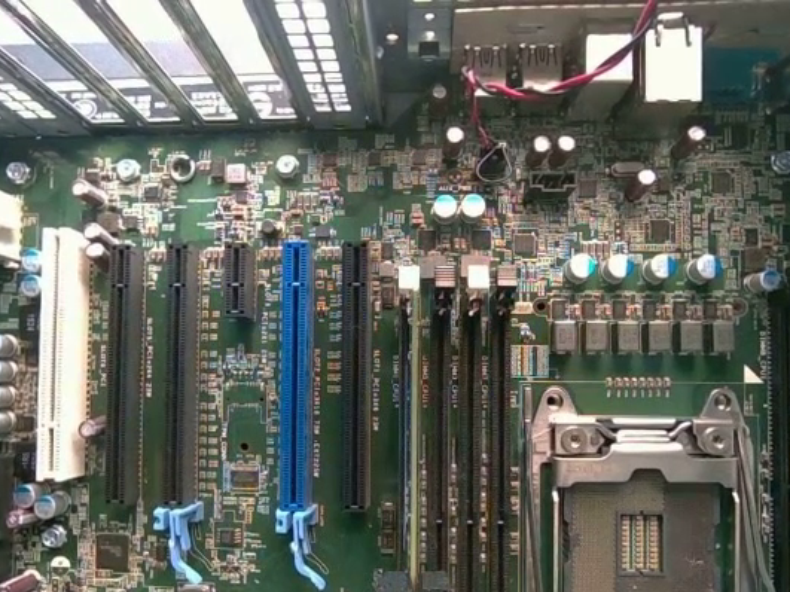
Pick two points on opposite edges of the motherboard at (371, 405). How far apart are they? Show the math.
Actual size ~ 27.0 cm
Edges: (0, 407), (769, 404)
Size in the image = sqrt((769 - 0)**2 + (407 - 404)**2) = 769 px
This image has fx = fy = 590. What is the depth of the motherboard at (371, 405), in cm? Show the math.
Distance = focal length * actual size / size in the image = 590 * 27.0 / 769 = 20.7 cm
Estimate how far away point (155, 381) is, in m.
0.210
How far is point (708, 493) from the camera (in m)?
0.195
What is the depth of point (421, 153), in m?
0.208
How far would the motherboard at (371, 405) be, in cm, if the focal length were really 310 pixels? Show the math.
Distance = focal length * actual size / size in the image = 310 * 27.0 / 769 = 10.9 cm
